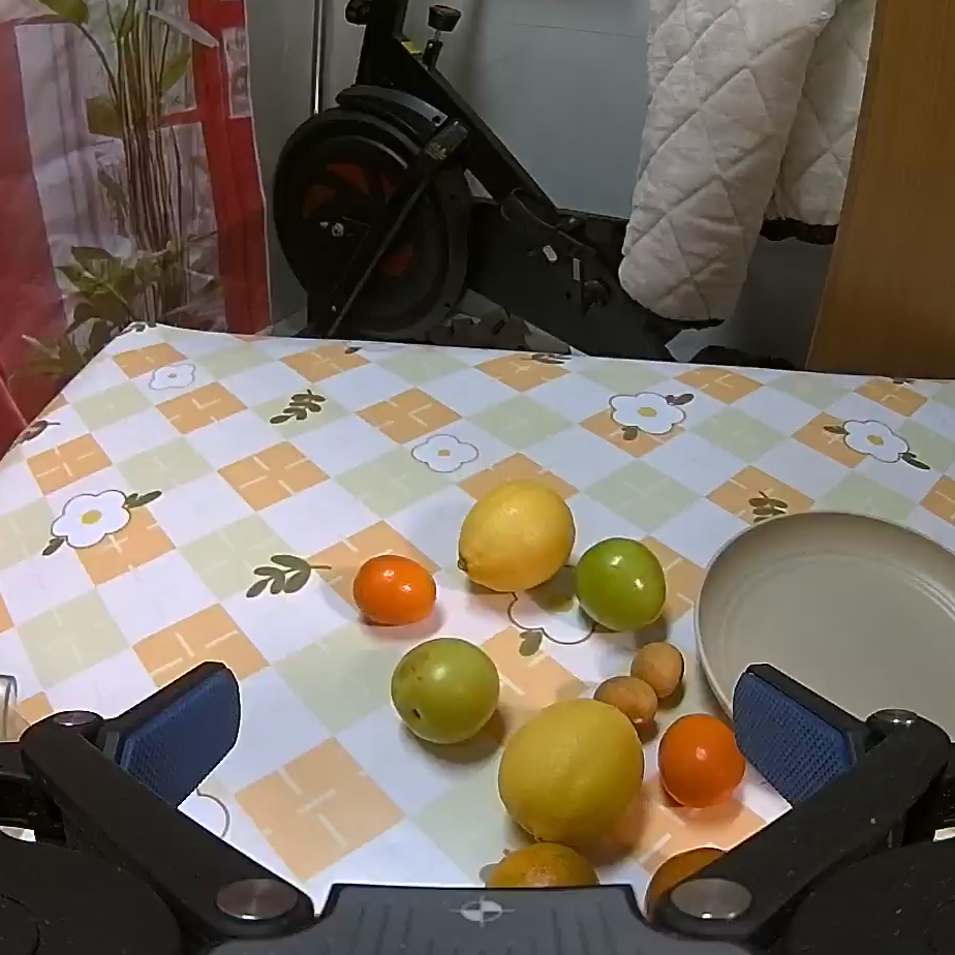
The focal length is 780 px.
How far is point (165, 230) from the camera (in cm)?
101.4
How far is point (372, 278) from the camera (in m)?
1.432
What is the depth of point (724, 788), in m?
0.298
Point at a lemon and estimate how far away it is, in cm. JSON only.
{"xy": [573, 767], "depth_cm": 27.7}
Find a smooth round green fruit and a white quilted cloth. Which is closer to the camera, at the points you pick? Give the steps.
Smooth round green fruit: pixel (447, 687), depth ≈ 31.9 cm
White quilted cloth: pixel (757, 30), depth ≈ 72.1 cm
Comparison: 31.9 < 72.1
Closer to the camera: smooth round green fruit
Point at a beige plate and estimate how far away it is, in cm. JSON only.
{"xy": [854, 604], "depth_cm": 39.9}
